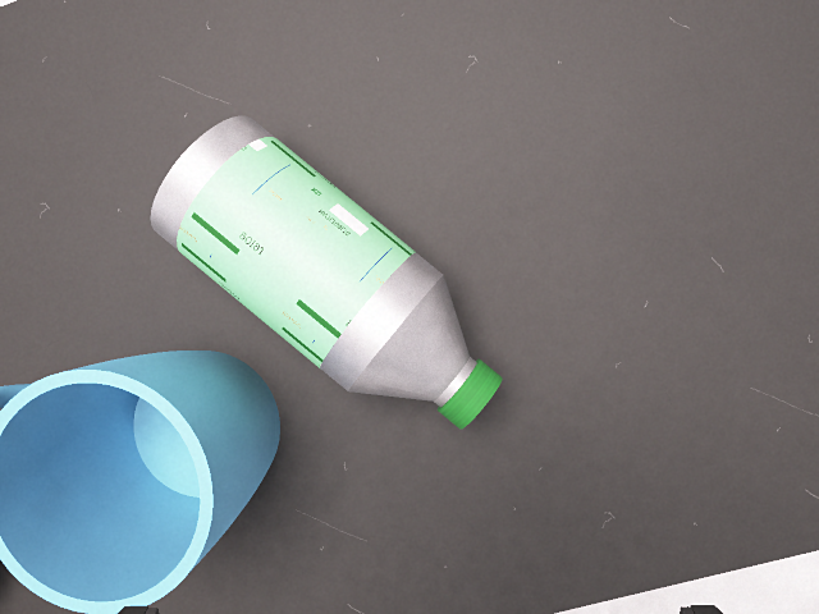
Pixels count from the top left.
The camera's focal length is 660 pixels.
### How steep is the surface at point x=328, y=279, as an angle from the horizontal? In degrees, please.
7

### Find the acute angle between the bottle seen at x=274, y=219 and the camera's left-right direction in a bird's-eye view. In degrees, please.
39

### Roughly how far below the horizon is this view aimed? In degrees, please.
83

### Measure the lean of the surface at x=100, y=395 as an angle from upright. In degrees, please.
4

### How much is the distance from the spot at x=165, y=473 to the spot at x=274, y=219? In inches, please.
6

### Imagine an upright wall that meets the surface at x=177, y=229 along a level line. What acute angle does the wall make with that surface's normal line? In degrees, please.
40

